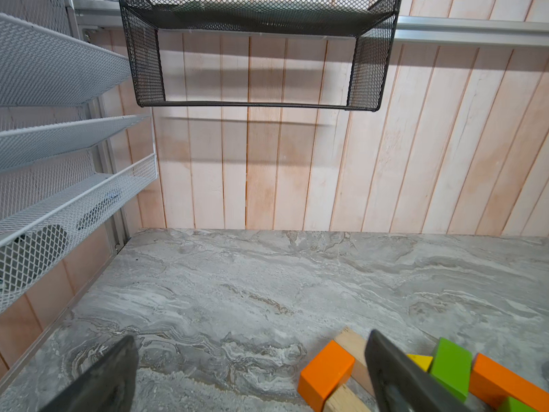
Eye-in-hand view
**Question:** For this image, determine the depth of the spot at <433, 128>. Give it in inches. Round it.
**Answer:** 20 in.

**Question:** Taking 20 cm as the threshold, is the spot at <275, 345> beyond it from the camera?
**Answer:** Yes.

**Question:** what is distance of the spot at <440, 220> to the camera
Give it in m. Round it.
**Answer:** 0.58 m.

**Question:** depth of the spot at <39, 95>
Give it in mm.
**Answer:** 239 mm.

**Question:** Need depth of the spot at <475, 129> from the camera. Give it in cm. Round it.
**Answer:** 52 cm.

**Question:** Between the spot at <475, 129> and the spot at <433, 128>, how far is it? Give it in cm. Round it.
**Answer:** 9 cm.

